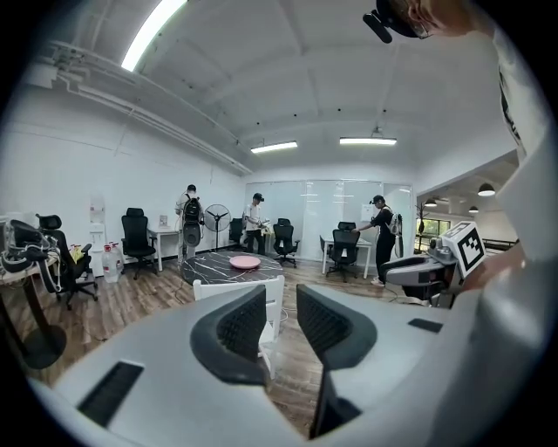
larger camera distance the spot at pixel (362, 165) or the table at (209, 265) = spot at pixel (362, 165)
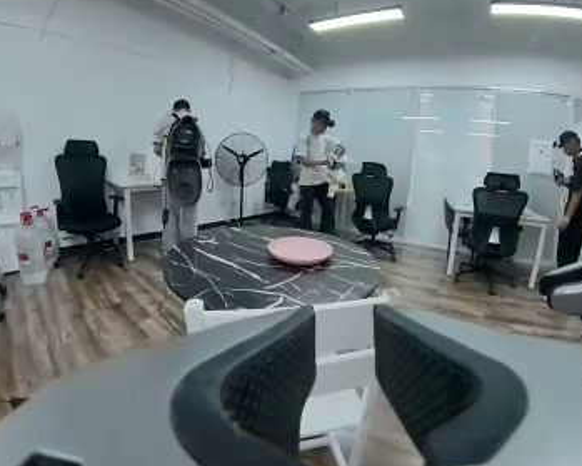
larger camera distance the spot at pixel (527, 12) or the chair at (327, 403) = spot at pixel (527, 12)
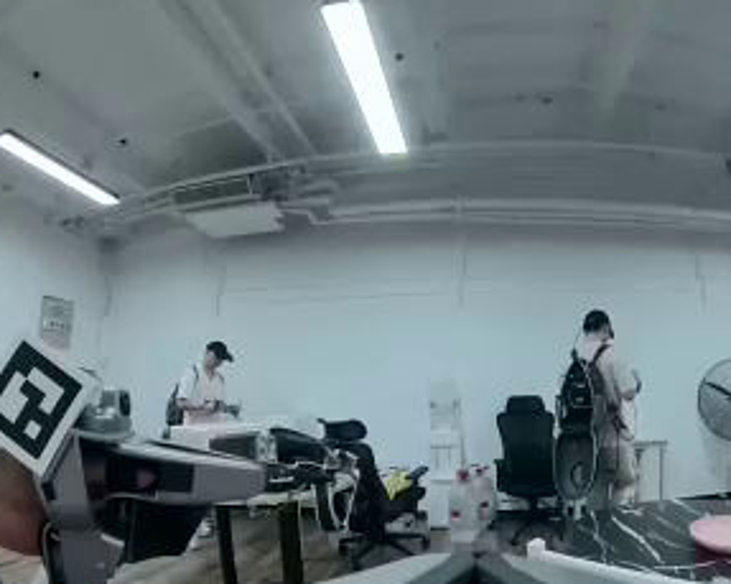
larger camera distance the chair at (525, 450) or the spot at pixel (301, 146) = spot at pixel (301, 146)
